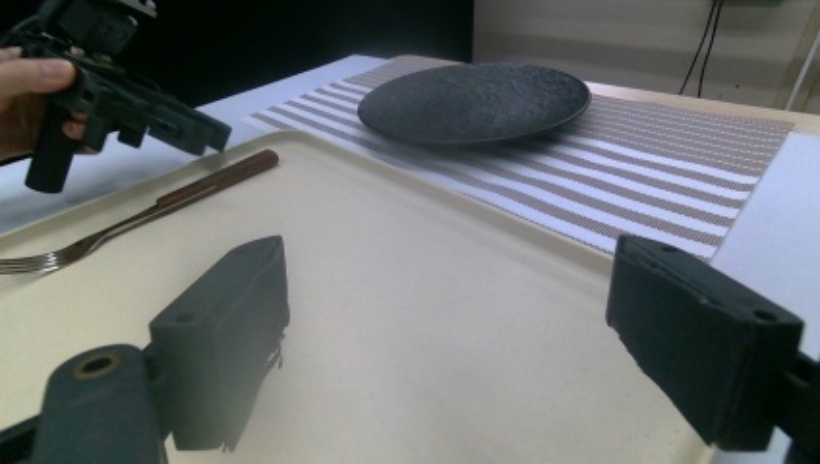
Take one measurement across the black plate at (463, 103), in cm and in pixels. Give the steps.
True size ≈ 20.2 cm
Opposite edges: (360, 103), (586, 103)
Size in pixels = 586 − 360 = 226 px
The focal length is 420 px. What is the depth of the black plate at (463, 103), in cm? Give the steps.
Distance = focal length × true size ÷ size in pixels = 420 × 20.2 ÷ 226 = 37.5 cm
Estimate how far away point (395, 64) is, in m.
0.583
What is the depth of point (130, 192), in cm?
32.6
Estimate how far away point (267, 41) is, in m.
0.818
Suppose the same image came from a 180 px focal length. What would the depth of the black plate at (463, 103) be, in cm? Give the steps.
Distance = focal length × true size ÷ size in pixels = 180 × 20.2 ÷ 226 = 16.1 cm
